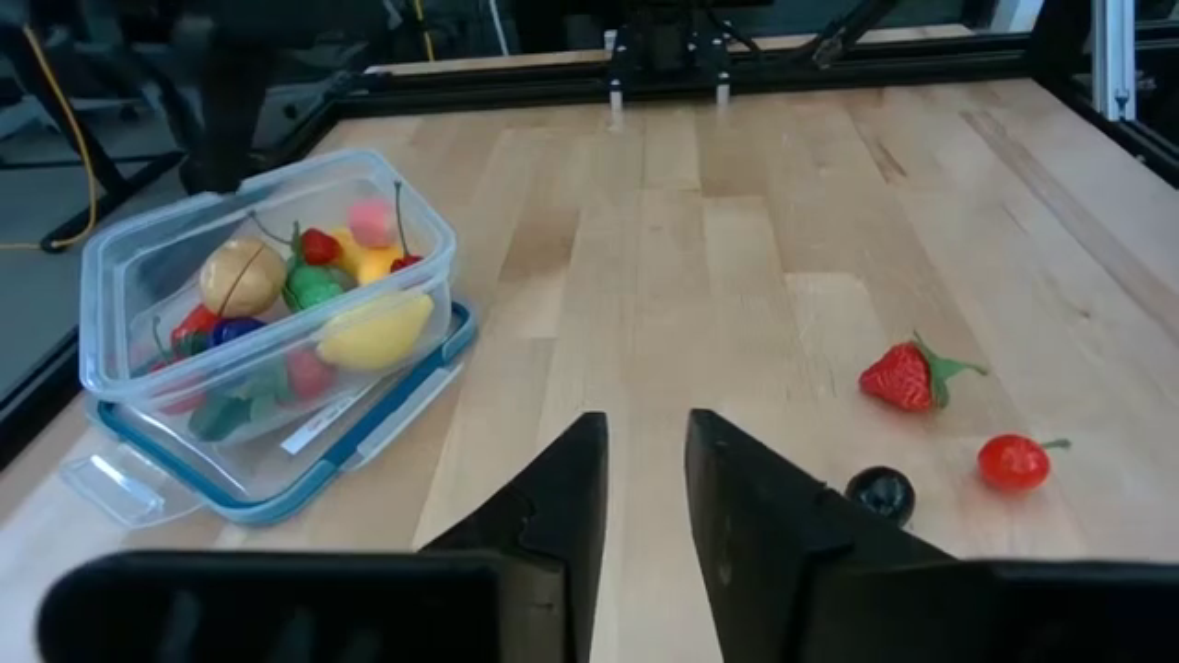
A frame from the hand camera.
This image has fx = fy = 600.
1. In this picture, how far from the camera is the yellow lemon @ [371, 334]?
296 mm
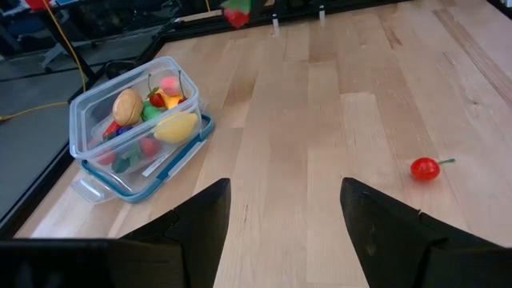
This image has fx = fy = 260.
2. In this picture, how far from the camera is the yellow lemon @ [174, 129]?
340 mm
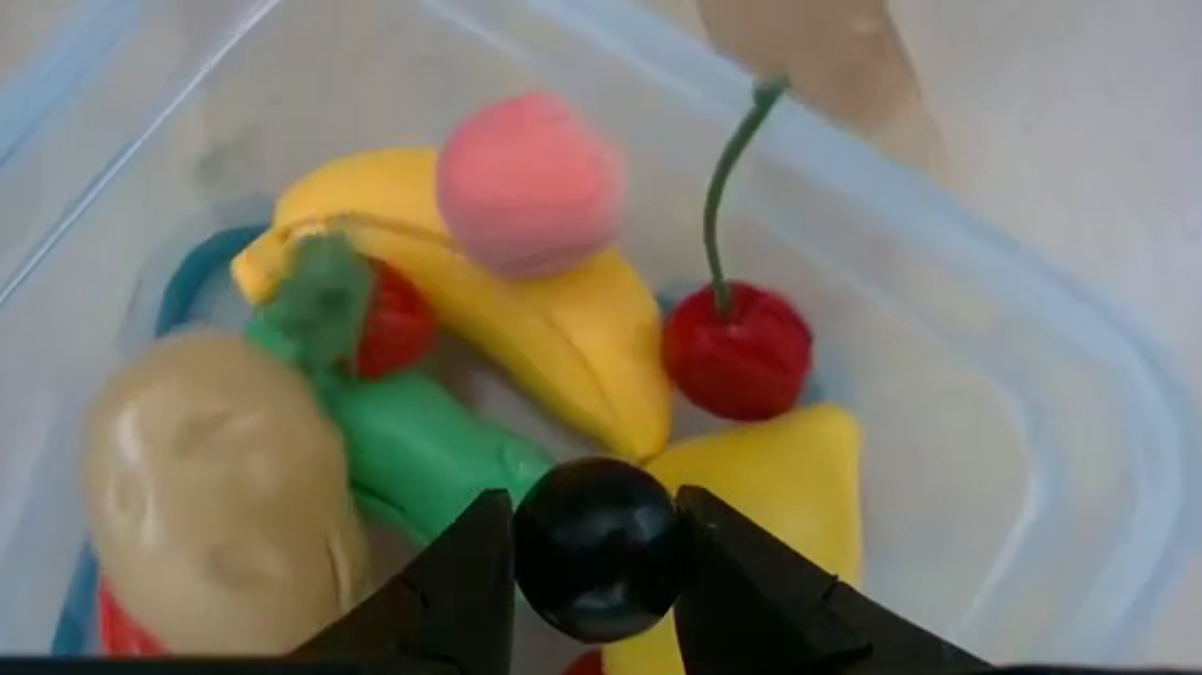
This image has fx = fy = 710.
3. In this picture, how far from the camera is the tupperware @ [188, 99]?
194 mm
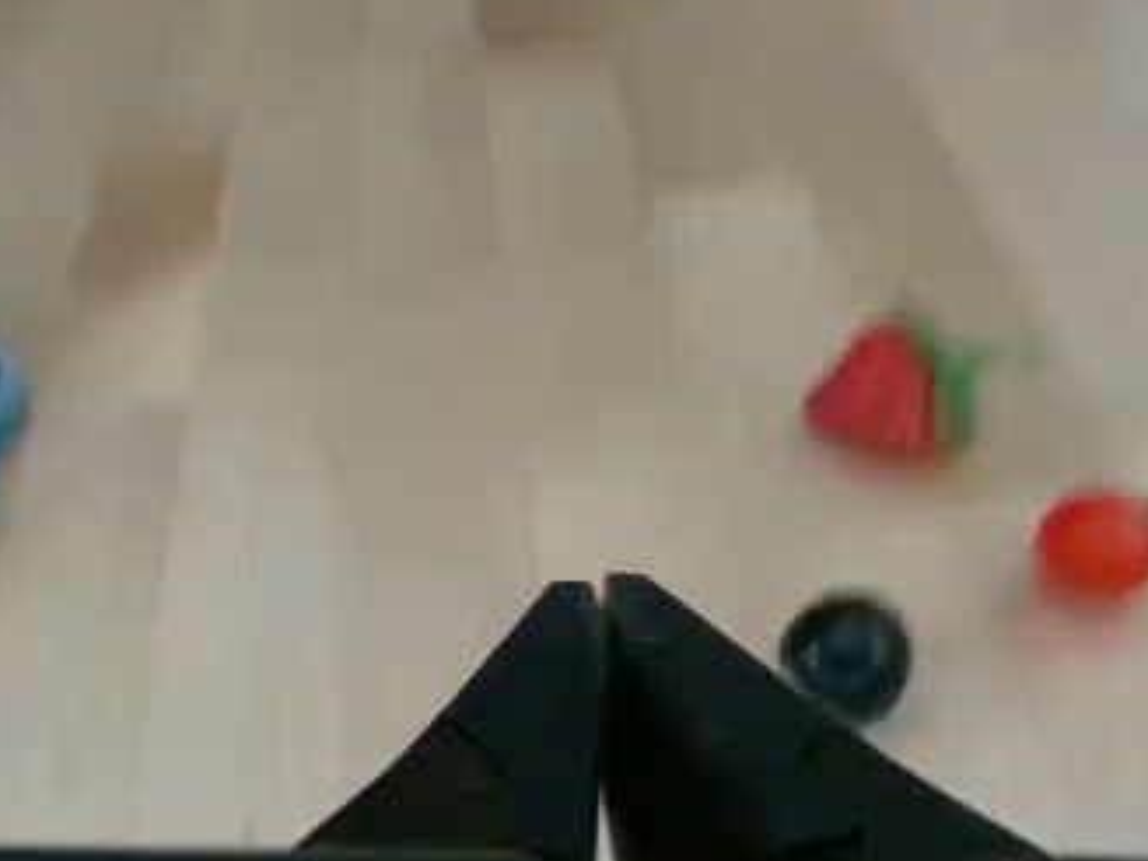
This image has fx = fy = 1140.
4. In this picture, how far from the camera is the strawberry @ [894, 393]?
258 mm
